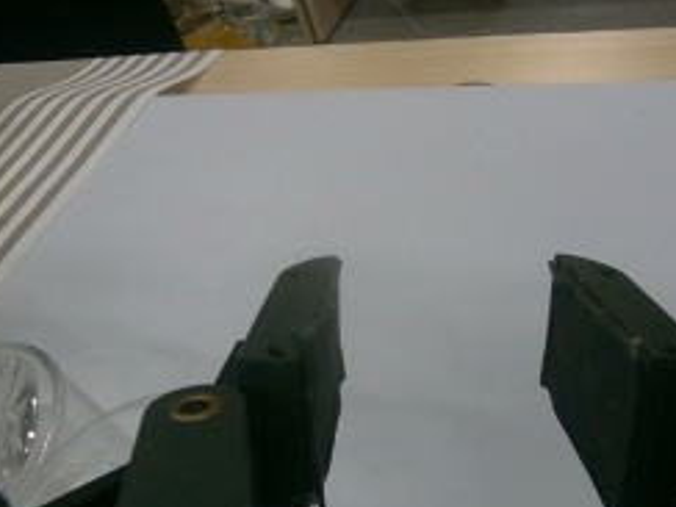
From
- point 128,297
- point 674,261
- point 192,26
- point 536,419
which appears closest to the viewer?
point 536,419

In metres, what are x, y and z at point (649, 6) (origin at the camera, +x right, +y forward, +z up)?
(0.853, 1.584, 0.677)

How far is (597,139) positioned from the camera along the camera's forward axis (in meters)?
0.31

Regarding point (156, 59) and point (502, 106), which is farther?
point (156, 59)

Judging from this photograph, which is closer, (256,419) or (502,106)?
(256,419)

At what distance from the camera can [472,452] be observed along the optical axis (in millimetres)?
220

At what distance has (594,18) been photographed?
1.62 m

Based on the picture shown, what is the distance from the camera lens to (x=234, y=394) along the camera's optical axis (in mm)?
75

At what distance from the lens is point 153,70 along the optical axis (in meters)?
0.56

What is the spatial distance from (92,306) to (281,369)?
0.29 m

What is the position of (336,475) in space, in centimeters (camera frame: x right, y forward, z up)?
(0.0, 23.1, -8.5)

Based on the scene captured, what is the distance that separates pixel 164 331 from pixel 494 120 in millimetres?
214

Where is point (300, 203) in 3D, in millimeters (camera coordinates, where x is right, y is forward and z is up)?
(-20, 344, 28)

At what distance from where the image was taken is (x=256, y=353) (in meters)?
0.08

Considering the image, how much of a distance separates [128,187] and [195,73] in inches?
6.64

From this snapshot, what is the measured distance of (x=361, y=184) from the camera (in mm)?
340

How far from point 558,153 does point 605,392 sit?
0.858ft

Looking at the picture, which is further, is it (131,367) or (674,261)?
(131,367)

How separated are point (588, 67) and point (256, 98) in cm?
22.9

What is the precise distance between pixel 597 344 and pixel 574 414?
0.043 ft

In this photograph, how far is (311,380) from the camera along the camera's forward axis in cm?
8.0

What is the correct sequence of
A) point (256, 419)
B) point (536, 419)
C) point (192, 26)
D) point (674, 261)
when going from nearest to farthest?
point (256, 419) → point (536, 419) → point (674, 261) → point (192, 26)

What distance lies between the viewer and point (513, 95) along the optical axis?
0.35 m
